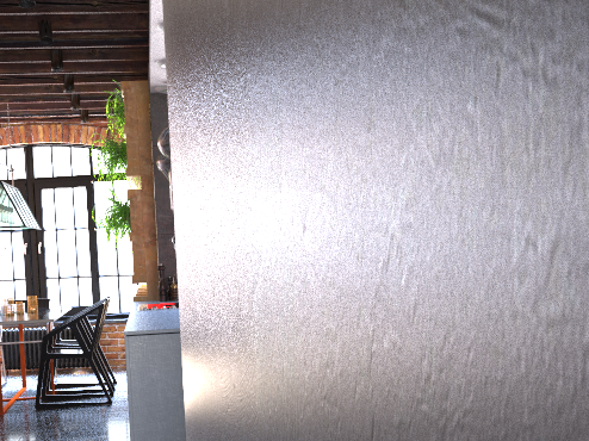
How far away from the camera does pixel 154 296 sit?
820 centimetres

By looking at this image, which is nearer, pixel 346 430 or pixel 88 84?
pixel 346 430

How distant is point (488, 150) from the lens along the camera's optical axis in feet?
0.76

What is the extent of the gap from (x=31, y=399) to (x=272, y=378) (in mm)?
8741

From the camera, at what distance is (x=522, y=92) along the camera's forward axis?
0.21 m

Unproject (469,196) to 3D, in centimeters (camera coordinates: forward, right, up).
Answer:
(25, 4, 1)

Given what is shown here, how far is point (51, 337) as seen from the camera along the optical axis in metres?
8.91

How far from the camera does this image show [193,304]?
6.35 feet

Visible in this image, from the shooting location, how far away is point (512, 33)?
21 cm

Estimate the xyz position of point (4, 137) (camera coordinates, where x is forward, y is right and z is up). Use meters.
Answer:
(11.36, -3.07, 0.87)

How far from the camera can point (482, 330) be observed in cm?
24

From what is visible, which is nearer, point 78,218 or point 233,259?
point 233,259

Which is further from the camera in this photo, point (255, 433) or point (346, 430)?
point (255, 433)

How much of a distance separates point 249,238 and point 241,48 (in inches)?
5.5

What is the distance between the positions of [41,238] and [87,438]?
15.7 ft

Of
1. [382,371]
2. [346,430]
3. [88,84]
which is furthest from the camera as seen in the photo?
[88,84]

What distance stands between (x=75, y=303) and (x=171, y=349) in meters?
43.6

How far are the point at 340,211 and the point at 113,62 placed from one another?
8.03 meters

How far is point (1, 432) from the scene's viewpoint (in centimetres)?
742

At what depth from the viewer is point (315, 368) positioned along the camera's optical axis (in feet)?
1.63

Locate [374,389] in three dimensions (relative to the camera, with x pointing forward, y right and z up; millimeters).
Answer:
(362, 28, -58)

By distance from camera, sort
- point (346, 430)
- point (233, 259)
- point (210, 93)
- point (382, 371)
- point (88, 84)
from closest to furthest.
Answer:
point (382, 371)
point (346, 430)
point (233, 259)
point (210, 93)
point (88, 84)

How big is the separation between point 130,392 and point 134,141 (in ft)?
11.4
